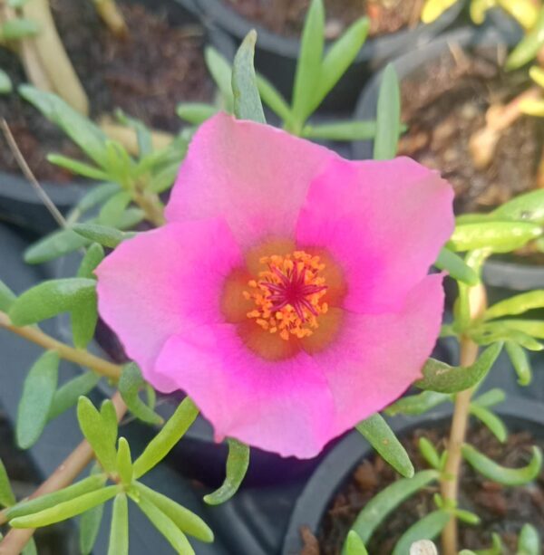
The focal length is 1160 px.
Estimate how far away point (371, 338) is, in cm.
16.4
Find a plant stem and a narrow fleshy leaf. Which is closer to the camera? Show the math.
Plant stem: pixel (459, 424), depth ≈ 20.9 cm
Narrow fleshy leaf: pixel (65, 509), depth ≈ 17.5 cm
Depths: 17.5 < 20.9
Answer: narrow fleshy leaf
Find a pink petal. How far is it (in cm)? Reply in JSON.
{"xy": [252, 391], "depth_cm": 16.0}
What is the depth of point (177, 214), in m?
0.161
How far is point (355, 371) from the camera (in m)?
0.162
